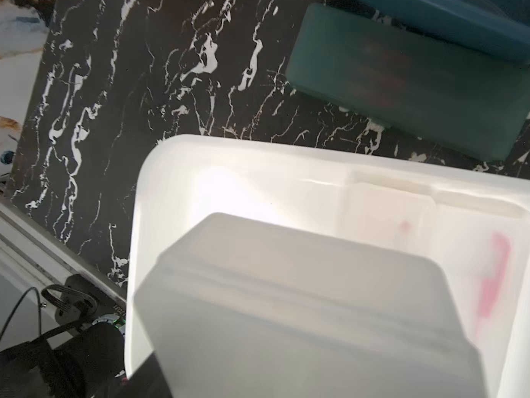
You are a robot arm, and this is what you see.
The longest side of the dark green case seen at 410,81 is approximately 192 millimeters.
The frosted white pencil case seen at 466,249 and the dark green case seen at 410,81 sit about 137 millimeters from each other.
